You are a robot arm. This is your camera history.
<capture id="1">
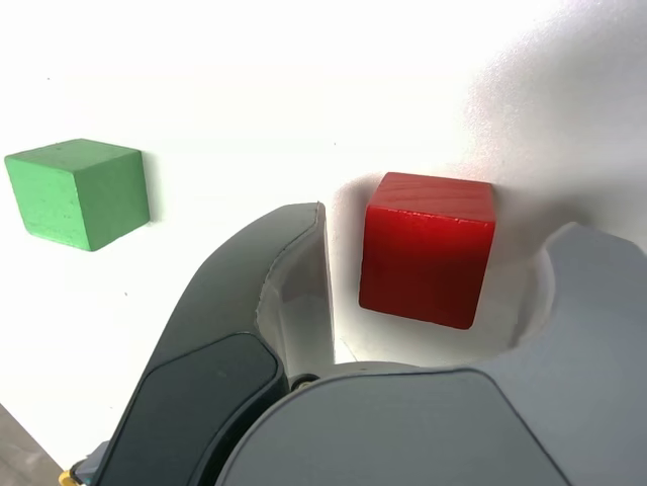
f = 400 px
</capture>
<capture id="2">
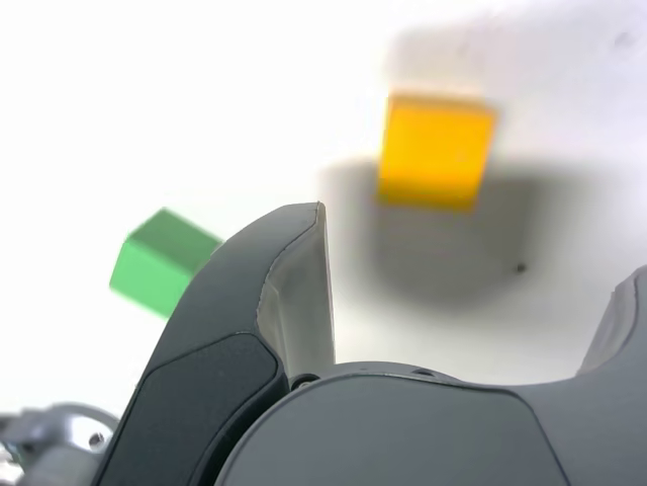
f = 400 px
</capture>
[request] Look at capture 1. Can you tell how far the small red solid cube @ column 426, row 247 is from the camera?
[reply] Measured from the camera, the small red solid cube @ column 426, row 247 is 12.6 centimeters away.
